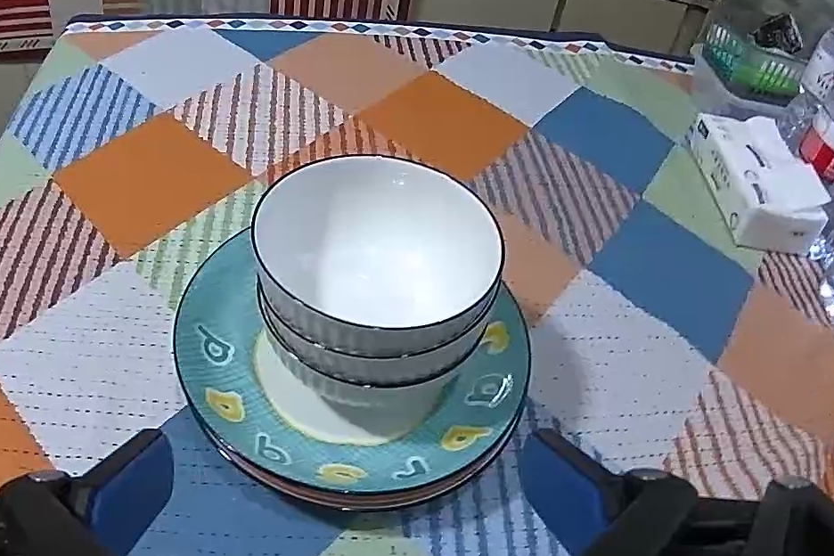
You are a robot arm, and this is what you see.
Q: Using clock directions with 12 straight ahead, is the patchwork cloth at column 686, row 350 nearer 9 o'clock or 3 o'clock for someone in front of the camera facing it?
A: 9 o'clock
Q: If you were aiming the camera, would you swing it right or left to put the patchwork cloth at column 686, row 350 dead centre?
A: right
